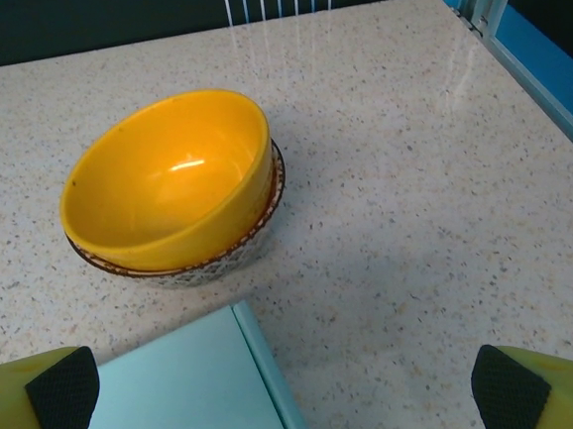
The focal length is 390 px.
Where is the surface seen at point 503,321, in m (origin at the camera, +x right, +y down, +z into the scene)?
(0.116, 0.058, 0.208)

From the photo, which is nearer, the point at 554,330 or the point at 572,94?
the point at 554,330

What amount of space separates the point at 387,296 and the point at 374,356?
0.035 metres

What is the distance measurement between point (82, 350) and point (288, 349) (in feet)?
0.447

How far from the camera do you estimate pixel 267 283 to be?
23.2cm

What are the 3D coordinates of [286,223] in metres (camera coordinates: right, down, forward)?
(0.000, 0.006, 0.258)

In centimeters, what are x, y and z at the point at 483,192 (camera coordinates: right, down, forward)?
(13.2, -1.5, 26.1)

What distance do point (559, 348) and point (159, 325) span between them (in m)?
0.214

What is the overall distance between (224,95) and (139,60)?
234mm

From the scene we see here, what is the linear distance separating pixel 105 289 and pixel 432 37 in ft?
1.201

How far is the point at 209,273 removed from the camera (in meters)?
0.182

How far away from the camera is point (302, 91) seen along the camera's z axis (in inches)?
13.54

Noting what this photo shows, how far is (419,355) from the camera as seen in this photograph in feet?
0.657

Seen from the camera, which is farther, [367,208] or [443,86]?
[443,86]

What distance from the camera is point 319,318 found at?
0.216 m

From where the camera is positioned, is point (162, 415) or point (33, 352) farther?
point (33, 352)

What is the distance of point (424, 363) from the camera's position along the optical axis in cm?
19.8

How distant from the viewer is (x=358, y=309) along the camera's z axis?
21.8cm

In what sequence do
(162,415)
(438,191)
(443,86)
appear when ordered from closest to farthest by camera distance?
(162,415) → (438,191) → (443,86)

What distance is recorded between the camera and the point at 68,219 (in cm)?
18.4

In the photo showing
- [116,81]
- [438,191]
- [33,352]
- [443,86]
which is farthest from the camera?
[116,81]

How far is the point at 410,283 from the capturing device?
22.5 cm

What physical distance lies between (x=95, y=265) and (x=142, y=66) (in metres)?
0.280
